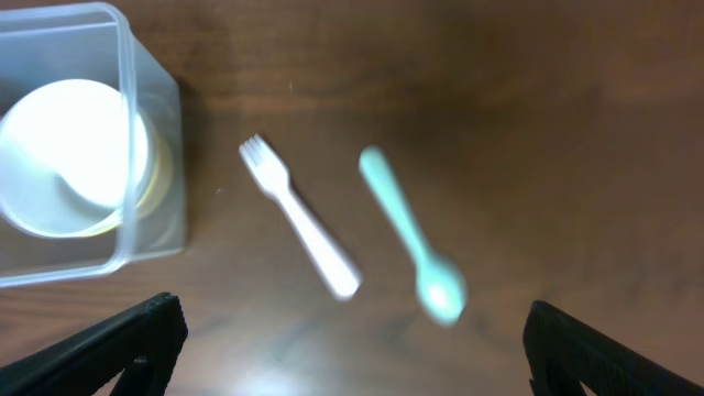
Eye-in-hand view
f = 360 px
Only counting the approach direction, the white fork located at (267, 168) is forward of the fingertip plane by 0.228 m.
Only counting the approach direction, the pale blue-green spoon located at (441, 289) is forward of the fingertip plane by 0.164 m.
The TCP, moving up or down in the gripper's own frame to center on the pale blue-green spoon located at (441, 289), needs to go 0.121 m down.
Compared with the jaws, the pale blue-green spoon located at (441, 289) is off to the right.
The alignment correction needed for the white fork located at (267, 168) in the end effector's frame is 0.074 m left and 0.039 m down.
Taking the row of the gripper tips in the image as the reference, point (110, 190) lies above it.
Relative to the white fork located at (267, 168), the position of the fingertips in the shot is lower.
